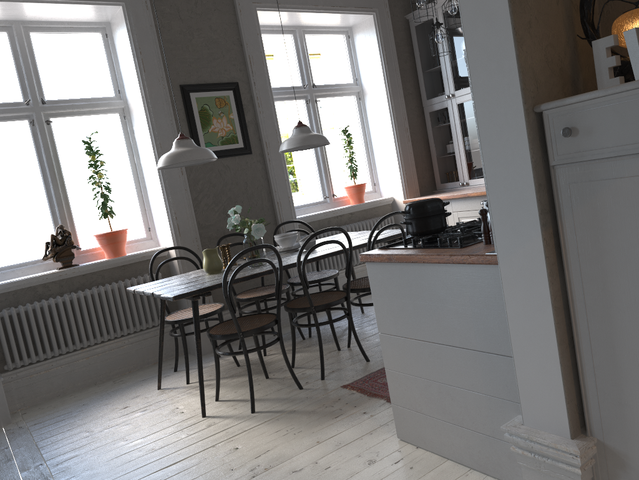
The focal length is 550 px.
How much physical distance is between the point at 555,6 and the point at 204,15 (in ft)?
11.8

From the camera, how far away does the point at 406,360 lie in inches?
91.0

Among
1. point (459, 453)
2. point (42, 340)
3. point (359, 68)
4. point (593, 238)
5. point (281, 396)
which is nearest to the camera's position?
point (593, 238)

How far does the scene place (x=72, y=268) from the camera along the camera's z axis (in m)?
4.09

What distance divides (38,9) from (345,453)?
12.2 feet

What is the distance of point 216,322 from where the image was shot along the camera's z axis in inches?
178

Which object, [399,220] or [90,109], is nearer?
[90,109]

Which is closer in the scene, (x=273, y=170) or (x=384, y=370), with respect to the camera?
(x=384, y=370)

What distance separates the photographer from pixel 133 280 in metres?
4.31

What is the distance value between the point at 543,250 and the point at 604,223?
0.62 ft

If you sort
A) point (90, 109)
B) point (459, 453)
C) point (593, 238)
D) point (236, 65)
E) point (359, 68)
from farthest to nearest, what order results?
point (359, 68) > point (236, 65) > point (90, 109) > point (459, 453) > point (593, 238)

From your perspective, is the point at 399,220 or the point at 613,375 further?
the point at 399,220

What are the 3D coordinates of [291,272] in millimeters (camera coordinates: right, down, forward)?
(-470, 289, 4973)

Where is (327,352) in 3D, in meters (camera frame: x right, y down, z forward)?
(-0.11, 0.80, 3.91)

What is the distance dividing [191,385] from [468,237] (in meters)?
2.40

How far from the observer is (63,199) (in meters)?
4.28

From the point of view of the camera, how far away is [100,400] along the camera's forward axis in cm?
378

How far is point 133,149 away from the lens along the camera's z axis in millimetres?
4577

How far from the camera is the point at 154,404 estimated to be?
3.52 m

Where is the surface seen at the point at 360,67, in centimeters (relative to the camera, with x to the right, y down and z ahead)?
(19, -186, 594)

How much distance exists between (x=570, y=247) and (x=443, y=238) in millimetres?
835

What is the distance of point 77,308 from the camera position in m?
4.06

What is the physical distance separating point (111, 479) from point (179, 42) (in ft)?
10.8
